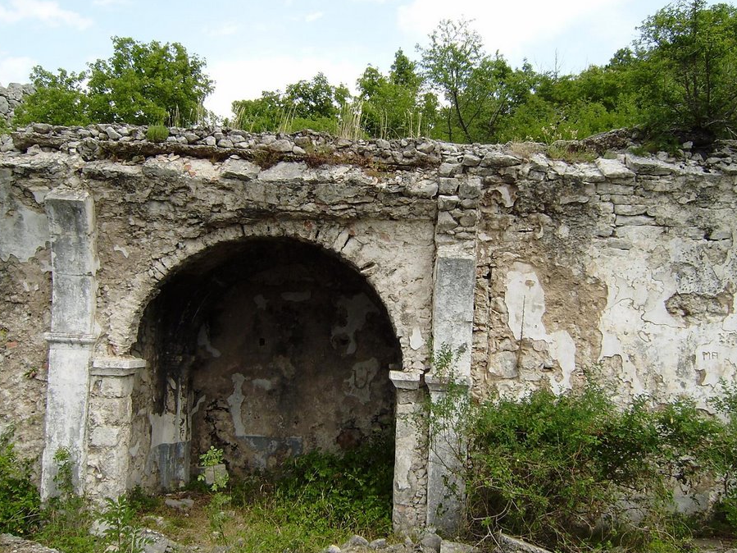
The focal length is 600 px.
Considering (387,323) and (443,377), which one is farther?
(387,323)

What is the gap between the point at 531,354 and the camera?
17.2ft

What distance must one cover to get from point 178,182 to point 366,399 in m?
3.33

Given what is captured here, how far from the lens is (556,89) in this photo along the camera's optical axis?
15.8 metres

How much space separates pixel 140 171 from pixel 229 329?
2507mm

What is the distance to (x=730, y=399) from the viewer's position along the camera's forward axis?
5.00 m

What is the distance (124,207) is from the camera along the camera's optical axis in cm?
538

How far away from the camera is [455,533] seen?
4.99 m

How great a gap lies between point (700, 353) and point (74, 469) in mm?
5543

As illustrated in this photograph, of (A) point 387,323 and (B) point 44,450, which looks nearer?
(B) point 44,450

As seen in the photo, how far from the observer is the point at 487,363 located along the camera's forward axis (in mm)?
5251

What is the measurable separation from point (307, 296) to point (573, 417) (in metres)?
3.65

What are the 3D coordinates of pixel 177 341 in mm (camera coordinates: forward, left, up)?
(6852, 2166, -741)

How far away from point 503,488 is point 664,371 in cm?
186

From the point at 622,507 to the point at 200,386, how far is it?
470cm

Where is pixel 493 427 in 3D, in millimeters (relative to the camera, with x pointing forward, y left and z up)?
(4669, -984, -1180)

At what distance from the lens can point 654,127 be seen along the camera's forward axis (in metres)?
5.58

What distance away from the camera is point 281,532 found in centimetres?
522

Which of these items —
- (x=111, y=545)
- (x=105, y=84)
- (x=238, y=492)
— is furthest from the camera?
(x=105, y=84)

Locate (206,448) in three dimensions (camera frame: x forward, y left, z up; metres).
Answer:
(7.06, 1.90, -2.02)

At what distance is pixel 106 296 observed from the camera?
5.40 m

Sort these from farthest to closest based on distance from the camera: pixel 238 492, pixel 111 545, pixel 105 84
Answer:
pixel 105 84 → pixel 238 492 → pixel 111 545
